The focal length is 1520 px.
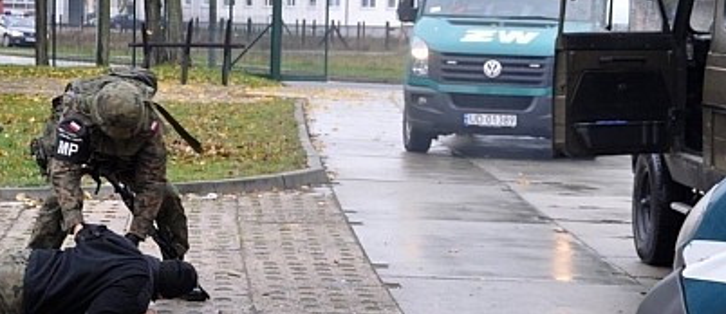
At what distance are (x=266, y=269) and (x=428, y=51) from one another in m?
8.35

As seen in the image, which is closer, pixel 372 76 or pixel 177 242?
pixel 177 242

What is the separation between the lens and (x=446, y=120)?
1737 centimetres

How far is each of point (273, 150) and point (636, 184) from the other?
6.24 metres

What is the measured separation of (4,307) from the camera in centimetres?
713

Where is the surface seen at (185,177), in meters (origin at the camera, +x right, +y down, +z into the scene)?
(-1.57, 0.18, 13.40)

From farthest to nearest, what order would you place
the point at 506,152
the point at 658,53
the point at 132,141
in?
the point at 506,152
the point at 658,53
the point at 132,141

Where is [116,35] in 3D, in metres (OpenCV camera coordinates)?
(-6.44, -3.19, 39.56)

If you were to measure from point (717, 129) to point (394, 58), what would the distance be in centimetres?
3937

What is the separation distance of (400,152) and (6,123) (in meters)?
4.78

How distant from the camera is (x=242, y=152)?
16.1m

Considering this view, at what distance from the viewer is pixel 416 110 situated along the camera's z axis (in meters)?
17.6

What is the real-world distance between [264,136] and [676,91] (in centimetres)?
915

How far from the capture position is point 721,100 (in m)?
9.22

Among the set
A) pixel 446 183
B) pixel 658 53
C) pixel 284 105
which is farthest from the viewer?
pixel 284 105

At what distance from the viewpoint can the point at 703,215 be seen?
16.1 ft

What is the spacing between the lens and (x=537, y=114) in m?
17.3

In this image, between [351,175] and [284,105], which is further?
[284,105]

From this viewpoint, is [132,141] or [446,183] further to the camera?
[446,183]

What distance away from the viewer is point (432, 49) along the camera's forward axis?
1733 centimetres

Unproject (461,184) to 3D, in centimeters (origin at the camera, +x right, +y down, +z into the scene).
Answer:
(96, 27, 1482)

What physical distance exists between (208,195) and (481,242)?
9.27ft

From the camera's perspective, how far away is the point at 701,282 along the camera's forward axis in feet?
15.8
